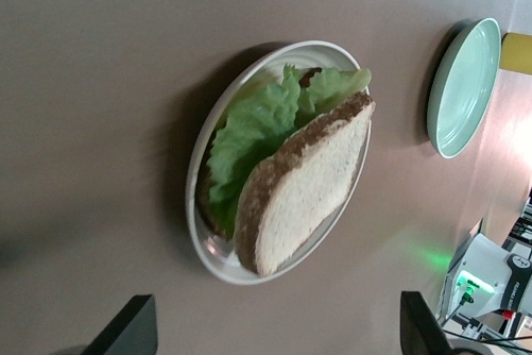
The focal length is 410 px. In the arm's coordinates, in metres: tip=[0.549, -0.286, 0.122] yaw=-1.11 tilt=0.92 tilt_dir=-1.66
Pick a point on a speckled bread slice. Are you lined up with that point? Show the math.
Speckled bread slice: pixel (304, 189)
Spot straight below the gripper: (121, 179)
Gap right in the image ≈ 0.085 m
Gap up in the image ≈ -0.023 m
Image right, in the arm's axes = (cos(yaw), sin(yaw)) = (cos(-1.11), sin(-1.11)) = (0.445, -0.896)
Image up, in the arm's axes = (-sin(yaw), cos(yaw)) = (0.896, 0.445)
Move = gap right × image right + gap up × image up = 0.085 × (0.445, -0.896) + (-0.023) × (0.896, 0.445) = (0.017, -0.086) m
New position = tip + move = (0.549, -0.286) + (0.017, -0.086) = (0.566, -0.372) m
Distance to move = √(0.017² + (-0.086)²) = 0.088 m
Lined up (within 0.02 m)? 0.088 ≥ 0.02, so no
